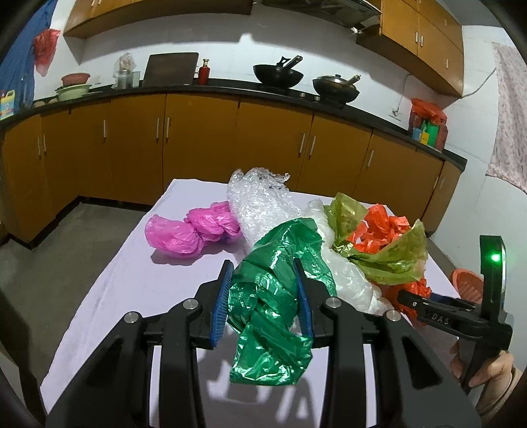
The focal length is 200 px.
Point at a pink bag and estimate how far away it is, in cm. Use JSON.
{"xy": [183, 239], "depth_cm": 22.6}
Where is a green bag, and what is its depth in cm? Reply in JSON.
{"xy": [271, 356], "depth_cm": 7.0}
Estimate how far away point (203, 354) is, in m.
0.144
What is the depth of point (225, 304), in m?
0.091
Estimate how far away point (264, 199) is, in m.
0.251
